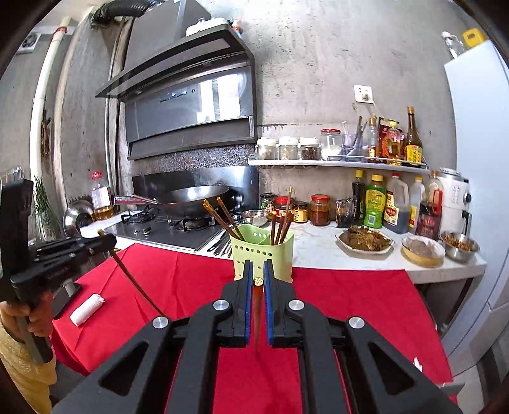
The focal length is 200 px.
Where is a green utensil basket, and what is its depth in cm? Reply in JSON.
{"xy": [257, 249], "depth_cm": 42.3}
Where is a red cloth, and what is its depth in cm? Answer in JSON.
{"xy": [257, 380], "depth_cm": 23.0}
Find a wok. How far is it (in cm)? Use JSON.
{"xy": [184, 203], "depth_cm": 70.1}
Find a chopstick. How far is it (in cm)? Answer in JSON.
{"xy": [207, 206], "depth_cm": 39.6}
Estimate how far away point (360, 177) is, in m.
0.77
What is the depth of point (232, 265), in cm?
56.8
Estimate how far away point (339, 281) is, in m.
0.46
